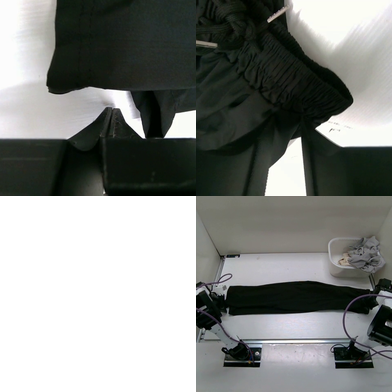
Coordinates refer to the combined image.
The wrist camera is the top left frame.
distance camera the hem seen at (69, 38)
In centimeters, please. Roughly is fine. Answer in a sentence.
The z-distance from the camera to the hem seen at (69, 38) is 10 centimetres.
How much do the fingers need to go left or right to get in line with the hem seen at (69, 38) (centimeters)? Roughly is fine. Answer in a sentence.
Measured sideways from the fingers, the position of the hem seen at (69, 38) is 2 centimetres left.
